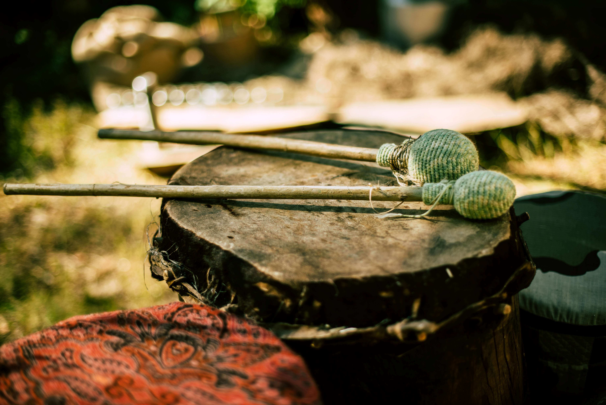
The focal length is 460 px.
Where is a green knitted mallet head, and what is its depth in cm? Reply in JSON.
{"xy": [432, 157], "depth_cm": 36.5}
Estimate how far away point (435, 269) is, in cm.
29.4
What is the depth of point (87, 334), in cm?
31.6
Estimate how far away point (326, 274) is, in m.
0.30
